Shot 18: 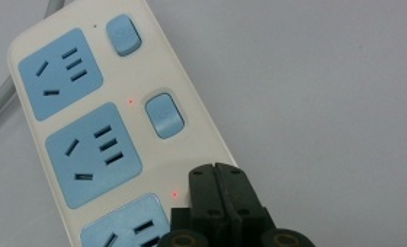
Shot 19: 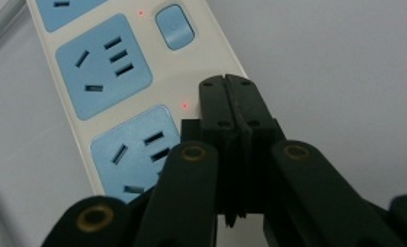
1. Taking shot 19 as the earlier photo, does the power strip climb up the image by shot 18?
no
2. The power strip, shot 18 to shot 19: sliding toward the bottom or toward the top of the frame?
toward the top
